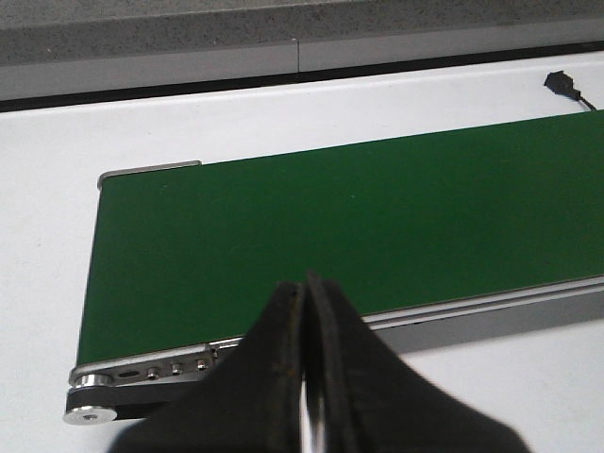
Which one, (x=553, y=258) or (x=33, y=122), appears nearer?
(x=553, y=258)

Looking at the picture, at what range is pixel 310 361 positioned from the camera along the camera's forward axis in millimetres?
109

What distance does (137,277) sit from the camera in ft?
1.00

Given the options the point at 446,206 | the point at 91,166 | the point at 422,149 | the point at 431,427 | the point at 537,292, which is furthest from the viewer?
the point at 91,166

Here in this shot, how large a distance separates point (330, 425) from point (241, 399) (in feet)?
0.05

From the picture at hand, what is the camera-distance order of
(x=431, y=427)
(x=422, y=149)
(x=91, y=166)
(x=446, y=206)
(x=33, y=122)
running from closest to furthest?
(x=431, y=427), (x=446, y=206), (x=422, y=149), (x=91, y=166), (x=33, y=122)

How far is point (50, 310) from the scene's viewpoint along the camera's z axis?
36.6 cm

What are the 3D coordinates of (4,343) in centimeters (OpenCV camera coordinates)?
(-22.3, 10.3, 34.8)

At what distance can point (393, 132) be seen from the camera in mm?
486

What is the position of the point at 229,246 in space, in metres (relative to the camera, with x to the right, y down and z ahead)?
(-0.050, 0.028, 0.319)

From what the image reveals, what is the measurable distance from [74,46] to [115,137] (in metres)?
0.10

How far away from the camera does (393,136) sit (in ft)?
1.58

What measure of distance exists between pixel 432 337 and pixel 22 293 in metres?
0.32

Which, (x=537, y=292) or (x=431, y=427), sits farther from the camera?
(x=537, y=292)

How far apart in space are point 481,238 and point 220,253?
0.587 feet

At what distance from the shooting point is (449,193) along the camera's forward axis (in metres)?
0.34

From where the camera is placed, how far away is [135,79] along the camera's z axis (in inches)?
20.48

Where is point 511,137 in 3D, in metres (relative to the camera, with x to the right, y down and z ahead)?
(0.171, -0.056, 0.380)

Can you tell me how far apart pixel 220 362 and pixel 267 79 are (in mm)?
496

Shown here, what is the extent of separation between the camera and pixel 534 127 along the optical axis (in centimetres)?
38.5

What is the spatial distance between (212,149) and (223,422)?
431mm

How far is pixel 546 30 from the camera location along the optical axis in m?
0.54

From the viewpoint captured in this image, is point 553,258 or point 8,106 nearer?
point 553,258
